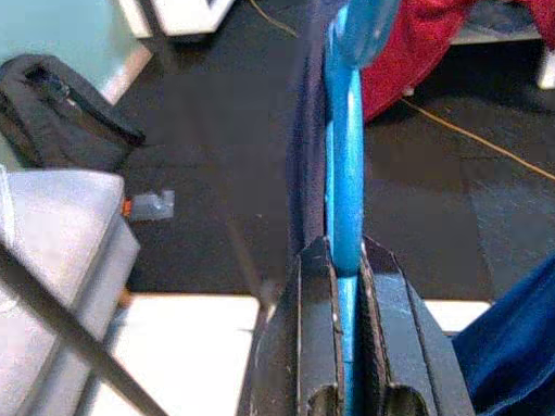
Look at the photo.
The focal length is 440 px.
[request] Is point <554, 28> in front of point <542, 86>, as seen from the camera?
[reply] yep
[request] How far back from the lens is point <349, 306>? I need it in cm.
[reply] 8.3 cm
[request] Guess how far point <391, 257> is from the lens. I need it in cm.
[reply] 8.8 cm
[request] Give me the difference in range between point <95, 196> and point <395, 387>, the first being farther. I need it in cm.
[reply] 72.8 cm
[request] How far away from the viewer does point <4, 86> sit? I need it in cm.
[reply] 114.2 cm
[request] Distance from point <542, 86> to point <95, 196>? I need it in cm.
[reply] 129.9 cm
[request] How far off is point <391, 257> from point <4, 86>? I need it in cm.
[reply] 131.5 cm
